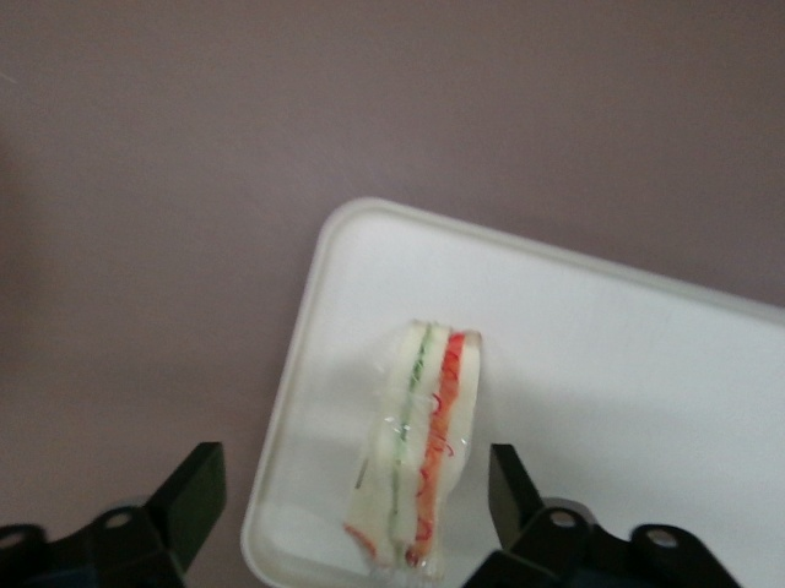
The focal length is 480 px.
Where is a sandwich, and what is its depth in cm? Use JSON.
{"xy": [417, 459], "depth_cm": 25.0}
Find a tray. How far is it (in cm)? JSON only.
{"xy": [613, 355], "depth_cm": 31.5}
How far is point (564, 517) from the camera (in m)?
0.10
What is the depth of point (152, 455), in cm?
33.1
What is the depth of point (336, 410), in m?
0.32
